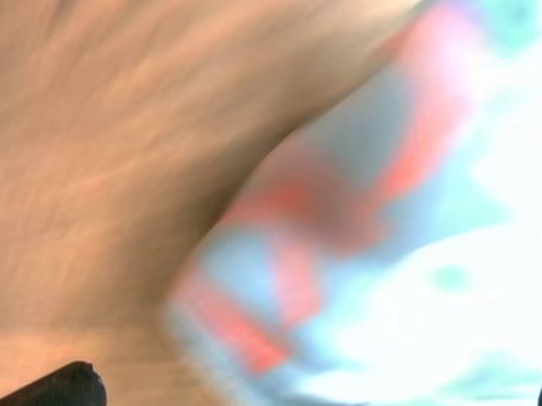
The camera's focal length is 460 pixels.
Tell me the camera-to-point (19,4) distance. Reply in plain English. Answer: Roughly 16.4 centimeters from the viewpoint.
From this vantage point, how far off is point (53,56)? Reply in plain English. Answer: Close to 16.4 centimeters.
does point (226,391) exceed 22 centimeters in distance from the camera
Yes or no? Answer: No
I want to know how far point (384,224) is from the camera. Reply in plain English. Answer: Approximately 15.1 centimeters.
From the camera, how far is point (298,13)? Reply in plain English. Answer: About 14.6 centimeters from the camera.
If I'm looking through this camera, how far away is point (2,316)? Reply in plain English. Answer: The depth is 18.8 centimeters.
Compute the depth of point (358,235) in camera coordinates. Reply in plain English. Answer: I'd say 15.3 centimeters.
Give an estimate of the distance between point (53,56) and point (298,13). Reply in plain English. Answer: approx 8.3 centimeters
